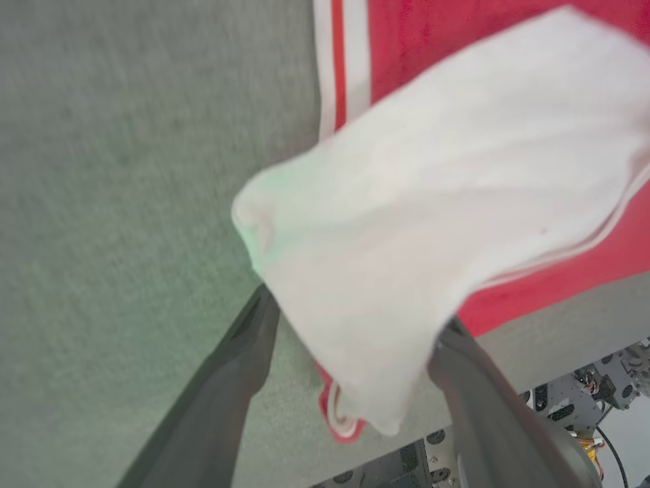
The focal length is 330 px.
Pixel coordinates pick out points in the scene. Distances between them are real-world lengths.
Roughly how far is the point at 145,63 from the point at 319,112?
0.171ft

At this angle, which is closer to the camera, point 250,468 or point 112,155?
point 112,155

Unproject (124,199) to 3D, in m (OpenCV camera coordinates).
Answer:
(-0.062, -0.014, 0.106)

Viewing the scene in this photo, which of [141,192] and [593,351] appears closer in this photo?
[141,192]

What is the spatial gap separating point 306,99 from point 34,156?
0.081 metres

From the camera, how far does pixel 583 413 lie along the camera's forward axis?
0.544 m

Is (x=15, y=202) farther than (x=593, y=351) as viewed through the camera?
No

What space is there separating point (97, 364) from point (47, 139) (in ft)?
0.250

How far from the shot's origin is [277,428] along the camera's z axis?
0.512ft

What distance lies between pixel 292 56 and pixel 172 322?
98 millimetres

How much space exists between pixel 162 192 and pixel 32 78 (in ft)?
0.149

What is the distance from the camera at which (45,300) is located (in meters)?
0.111

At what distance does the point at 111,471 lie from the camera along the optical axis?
0.138 metres

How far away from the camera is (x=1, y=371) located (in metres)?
0.117

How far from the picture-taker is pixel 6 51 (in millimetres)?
91

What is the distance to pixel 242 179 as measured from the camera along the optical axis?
110 millimetres

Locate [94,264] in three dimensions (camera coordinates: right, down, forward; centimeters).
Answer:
(-7.3, 0.7, 11.0)

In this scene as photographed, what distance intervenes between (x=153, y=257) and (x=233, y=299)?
0.029 meters

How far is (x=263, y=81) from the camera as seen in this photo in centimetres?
10.2

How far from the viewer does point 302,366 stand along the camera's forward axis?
5.64 inches

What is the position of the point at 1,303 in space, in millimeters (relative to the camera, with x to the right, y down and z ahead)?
(-103, 19, 109)
